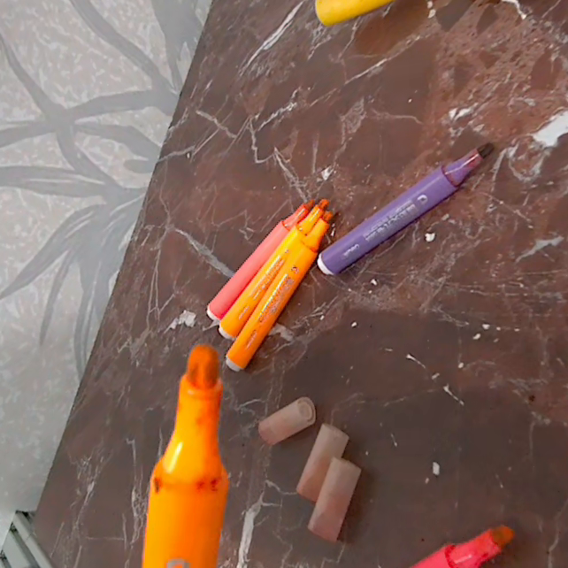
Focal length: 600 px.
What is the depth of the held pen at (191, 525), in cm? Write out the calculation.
Physical span ≈ 1.5 cm
Edge pixels: (146, 519), (221, 529)
Span in the image = √((221 - 146)² + (529 - 519)²) = 76 px
Depth = focal length × physical span / span in the image = 600 × 1.5 / 76 = 11.8 cm
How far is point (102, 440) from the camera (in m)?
0.58
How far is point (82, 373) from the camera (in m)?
0.77
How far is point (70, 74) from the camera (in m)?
0.77
